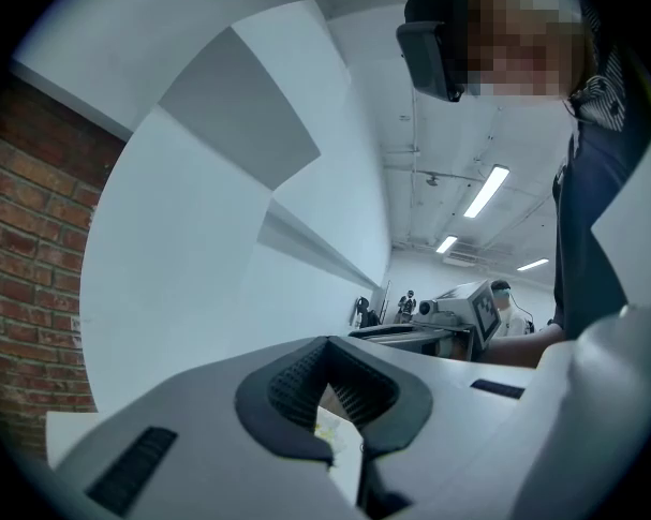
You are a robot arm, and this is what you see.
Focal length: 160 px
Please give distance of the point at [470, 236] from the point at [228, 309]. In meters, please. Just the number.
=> 4.811
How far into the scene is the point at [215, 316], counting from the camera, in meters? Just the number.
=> 0.398
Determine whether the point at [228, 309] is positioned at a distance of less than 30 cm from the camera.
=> No
